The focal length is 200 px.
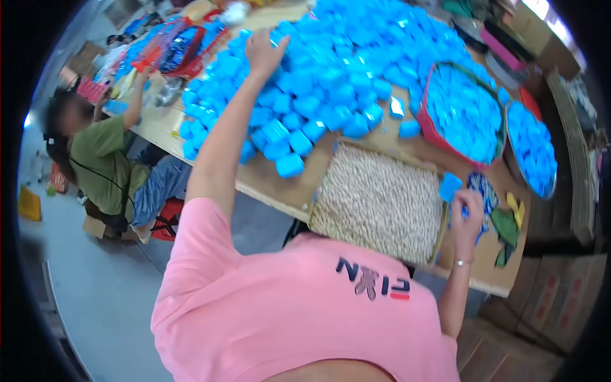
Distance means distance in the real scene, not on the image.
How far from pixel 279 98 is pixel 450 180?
43.7 cm

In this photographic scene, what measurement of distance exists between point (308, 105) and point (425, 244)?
1.418ft

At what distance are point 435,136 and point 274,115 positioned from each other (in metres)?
0.406

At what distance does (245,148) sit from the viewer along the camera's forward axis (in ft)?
1.474

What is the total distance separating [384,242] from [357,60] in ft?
1.749

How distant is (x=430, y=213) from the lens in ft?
1.348

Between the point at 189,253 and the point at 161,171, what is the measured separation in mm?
880

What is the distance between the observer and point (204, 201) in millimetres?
236

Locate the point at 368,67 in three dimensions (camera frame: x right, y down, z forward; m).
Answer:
(0.152, -0.379, 0.487)

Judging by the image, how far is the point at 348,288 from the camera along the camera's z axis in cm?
23.1

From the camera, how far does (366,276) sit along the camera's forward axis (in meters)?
0.260

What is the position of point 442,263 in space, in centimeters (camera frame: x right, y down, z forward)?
(33.6, 19.0, 42.7)

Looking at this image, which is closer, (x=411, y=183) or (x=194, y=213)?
(x=194, y=213)

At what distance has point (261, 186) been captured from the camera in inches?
19.39

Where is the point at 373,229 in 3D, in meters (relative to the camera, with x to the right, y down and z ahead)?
(0.118, 0.076, 0.400)

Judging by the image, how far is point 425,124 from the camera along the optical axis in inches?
16.50

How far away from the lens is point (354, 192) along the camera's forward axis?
1.374 ft

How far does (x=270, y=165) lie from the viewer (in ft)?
1.624

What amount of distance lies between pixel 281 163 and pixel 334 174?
0.402ft
